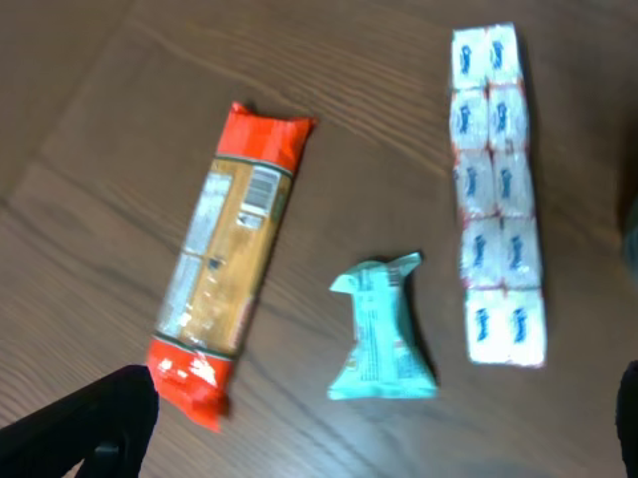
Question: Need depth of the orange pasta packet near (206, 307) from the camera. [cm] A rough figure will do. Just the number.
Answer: 39

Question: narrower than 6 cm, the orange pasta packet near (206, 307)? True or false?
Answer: false

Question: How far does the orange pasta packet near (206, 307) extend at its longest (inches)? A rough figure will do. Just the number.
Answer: 11

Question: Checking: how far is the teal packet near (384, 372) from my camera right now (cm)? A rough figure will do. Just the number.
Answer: 35

